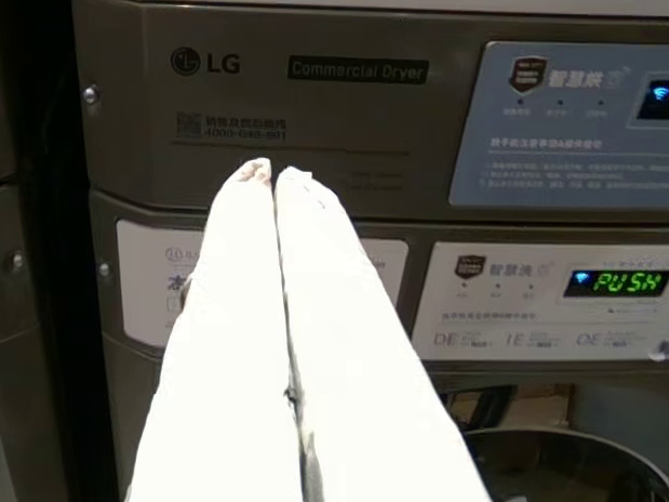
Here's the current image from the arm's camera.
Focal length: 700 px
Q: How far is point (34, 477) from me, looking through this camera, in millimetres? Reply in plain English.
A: Point (34, 477) sits 614 mm from the camera.
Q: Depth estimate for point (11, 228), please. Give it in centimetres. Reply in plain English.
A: In this image, the depth of point (11, 228) is roughly 46.6 cm.
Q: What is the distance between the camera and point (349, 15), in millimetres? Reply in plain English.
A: From where the picture was taken, point (349, 15) is about 379 mm away.
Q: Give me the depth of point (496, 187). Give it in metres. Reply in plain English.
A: Point (496, 187) appears at a camera distance of 0.456 m.
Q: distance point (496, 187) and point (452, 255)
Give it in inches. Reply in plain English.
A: As the crow flies, point (496, 187) to point (452, 255) is 2.2 in.
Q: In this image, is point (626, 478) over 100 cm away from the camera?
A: Nope.
